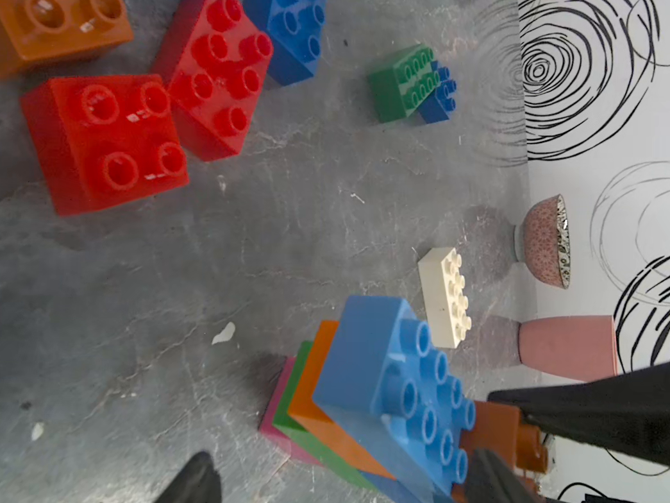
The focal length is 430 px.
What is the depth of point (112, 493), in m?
0.126
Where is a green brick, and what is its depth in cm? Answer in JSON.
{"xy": [403, 81], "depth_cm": 26.8}
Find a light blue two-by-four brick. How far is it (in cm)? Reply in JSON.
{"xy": [394, 399], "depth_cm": 11.1}
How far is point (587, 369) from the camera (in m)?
0.513
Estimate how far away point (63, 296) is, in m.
0.119
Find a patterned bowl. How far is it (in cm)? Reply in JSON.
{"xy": [544, 249], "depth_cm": 53.5}
